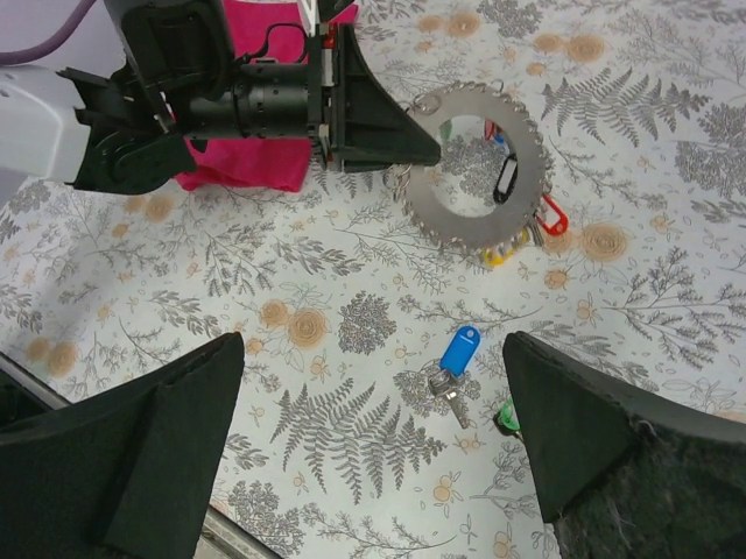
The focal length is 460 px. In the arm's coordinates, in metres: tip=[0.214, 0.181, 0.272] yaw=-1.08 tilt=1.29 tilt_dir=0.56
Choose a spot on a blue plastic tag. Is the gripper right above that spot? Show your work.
Blue plastic tag: at (464, 344)
Spot straight below the gripper: (454, 427)
Offset right in the picture ≈ 0.015 m
Offset up in the picture ≈ 0.068 m
Picture right, in the arm's axes = (cos(yaw), sin(yaw)) = (cos(-1.08), sin(-1.08)) = (0.471, -0.882)
Picture up, in the arm's axes = (-sin(yaw), cos(yaw)) = (0.882, 0.471)
Move = offset right × picture right + offset up × picture up = 0.015 × (0.471, -0.882) + 0.068 × (0.882, 0.471) = (0.067, 0.019) m
New position = tip + move = (0.214, 0.181) + (0.067, 0.019) = (0.281, 0.200) m
Distance to move = √(0.067² + 0.019²) = 0.070 m
Lined up (within 0.02 m)? 0.070 ≥ 0.02, so no
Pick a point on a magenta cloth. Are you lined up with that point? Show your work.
Magenta cloth: at (247, 162)
Spot straight below the gripper: (454, 427)
Offset right in the picture ≈ -0.210 m
Offset up in the picture ≈ 0.289 m
Picture right, in the arm's axes = (cos(yaw), sin(yaw)) = (cos(-1.08), sin(-1.08)) = (0.471, -0.882)
Picture up, in the arm's axes = (-sin(yaw), cos(yaw)) = (0.882, 0.471)
Move = offset right × picture right + offset up × picture up = -0.210 × (0.471, -0.882) + 0.289 × (0.882, 0.471) = (0.156, 0.321) m
New position = tip + move = (0.214, 0.181) + (0.156, 0.321) = (0.370, 0.502) m
Distance to move = √(0.156² + 0.321²) = 0.357 m
Lined up (within 0.02 m)? 0.357 ≥ 0.02, so no
